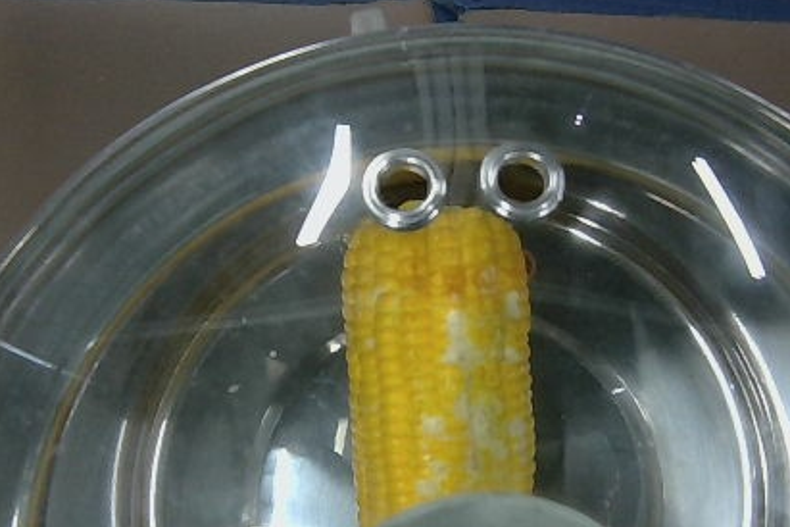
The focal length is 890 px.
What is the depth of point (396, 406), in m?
0.232
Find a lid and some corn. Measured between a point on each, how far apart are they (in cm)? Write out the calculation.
Lid: at (769, 462), depth ≈ 22.5 cm
Corn: at (443, 366), depth ≈ 22.9 cm
Gap across the image ≈ 8.6 cm
Depth gap = 22.9 - 22.5 = 0.4 cm
Total distance = sqrt(gap across the image^2 + depth gap^2) = sqrt(8.6^2 + 0.4^2) = 8.6 cm
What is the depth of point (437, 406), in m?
0.230
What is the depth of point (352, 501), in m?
0.270
